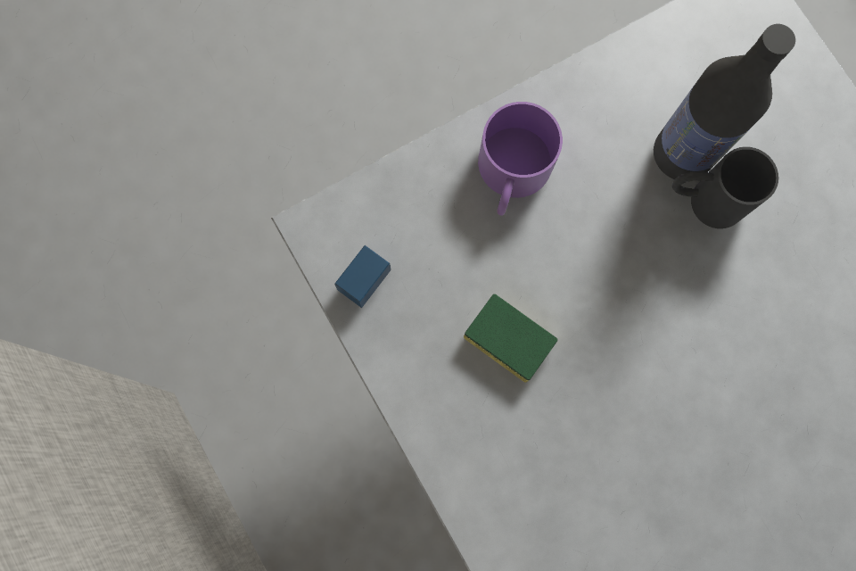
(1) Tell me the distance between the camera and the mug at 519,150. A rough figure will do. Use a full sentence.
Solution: Along the camera's viewing axis, the mug at 519,150 is 111 cm out.
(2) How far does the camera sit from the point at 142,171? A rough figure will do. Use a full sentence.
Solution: From the lens, the point at 142,171 is about 184 cm away.
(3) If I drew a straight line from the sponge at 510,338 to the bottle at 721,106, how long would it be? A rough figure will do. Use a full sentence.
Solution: The estimated distance from the bottle at 721,106 to the sponge at 510,338 is 34 cm.
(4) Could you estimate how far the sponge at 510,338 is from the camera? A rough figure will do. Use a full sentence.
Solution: The z-distance from the camera to the sponge at 510,338 is 104 cm.
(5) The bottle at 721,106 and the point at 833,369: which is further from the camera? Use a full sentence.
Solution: From the camera's viewpoint, the farther of the bottle at 721,106 and the point at 833,369 is the point at 833,369.
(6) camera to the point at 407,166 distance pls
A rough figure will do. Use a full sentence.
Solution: Relative to the camera, the point at 407,166 sits at a depth of 111 cm.
